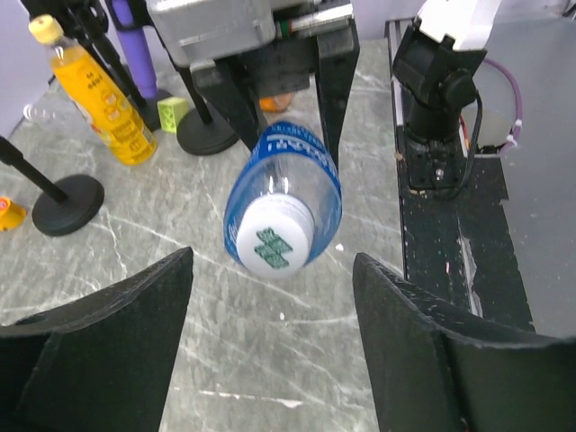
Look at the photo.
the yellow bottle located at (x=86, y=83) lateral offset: 25.6 centimetres left
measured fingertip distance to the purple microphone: 40.6 centimetres
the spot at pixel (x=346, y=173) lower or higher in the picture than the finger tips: higher
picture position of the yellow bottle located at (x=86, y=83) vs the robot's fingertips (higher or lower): higher
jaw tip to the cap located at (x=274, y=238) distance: 1.7 centimetres
